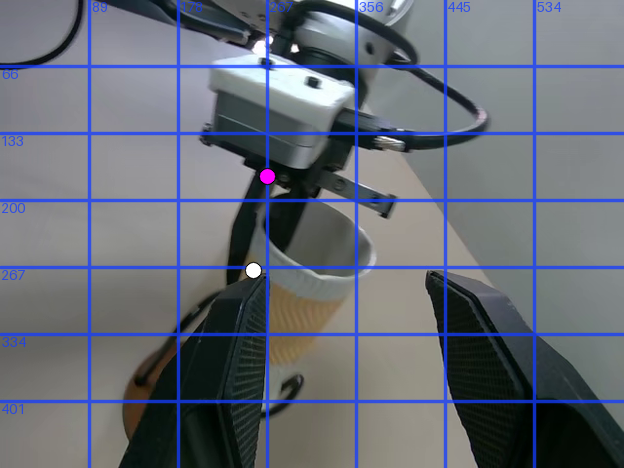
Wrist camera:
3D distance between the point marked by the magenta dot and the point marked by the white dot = 5.3 cm
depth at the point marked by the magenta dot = 21.0 cm
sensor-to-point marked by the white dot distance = 21.8 cm
